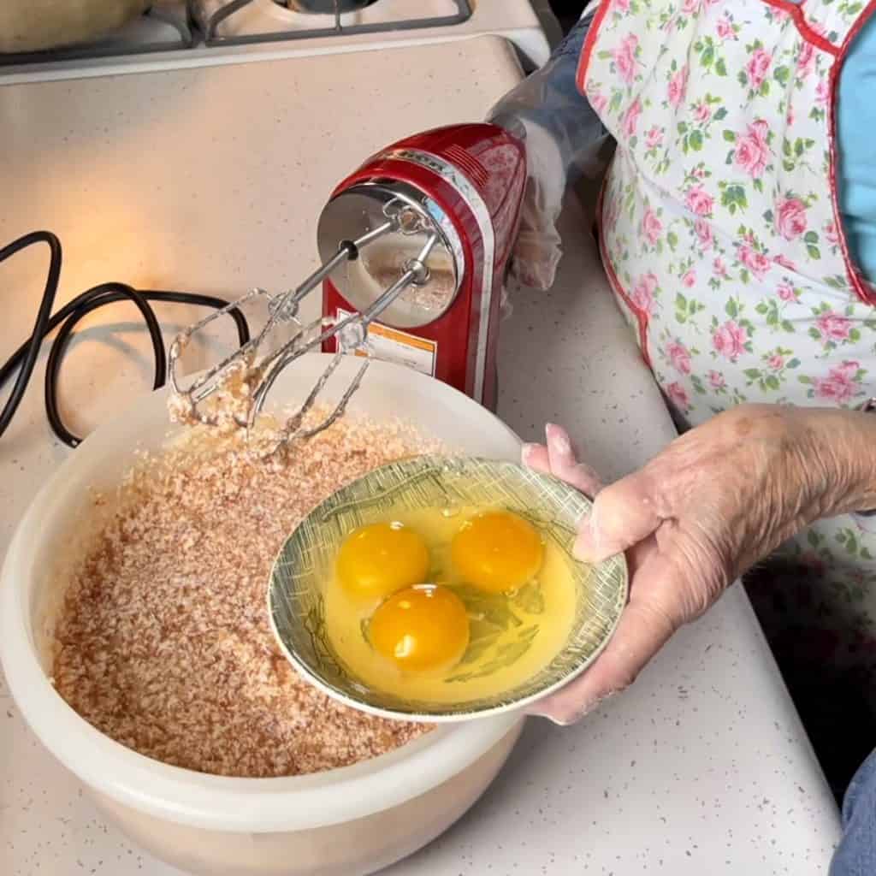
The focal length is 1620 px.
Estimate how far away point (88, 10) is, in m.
0.952
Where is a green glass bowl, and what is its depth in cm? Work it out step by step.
Location: (436, 494)
Edges: (268, 590), (623, 559)
Apparent size = √((623 - 268)² + (590 - 559)²) = 356 px
Real size ≈ 14.8 cm
Distance from the camera = focal length · real size / apparent size = 1620 · 14.8 / 356 = 67.3 cm
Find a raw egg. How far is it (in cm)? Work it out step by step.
Location: (421, 628)
Edges: (368, 630), (468, 625)
Apparent size = √((468 - 368)² + (630 - 625)²) = 100 px
Real size ≈ 4.0 cm
Distance from the camera = focal length · real size / apparent size = 1620 · 4.0 / 100 = 64.8 cm
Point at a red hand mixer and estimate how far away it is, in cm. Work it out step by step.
Location: (396, 274)
Edges: (212, 423), (524, 155)
Apparent size = √((524 - 212)² + (423 - 155)²) = 411 px
Real size ≈ 18.4 cm
Distance from the camera = focal length · real size / apparent size = 1620 · 18.4 / 411 = 72.5 cm
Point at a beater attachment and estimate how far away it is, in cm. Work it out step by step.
Location: (299, 336)
Edges: (181, 421), (434, 228)
Apparent size = √((434 - 181)² + (421 - 228)²) = 318 px
Real size ≈ 14.0 cm
Distance from the camera = focal length · real size / apparent size = 1620 · 14.0 / 318 = 71.3 cm
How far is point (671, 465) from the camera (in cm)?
67.5
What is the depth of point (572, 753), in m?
0.698
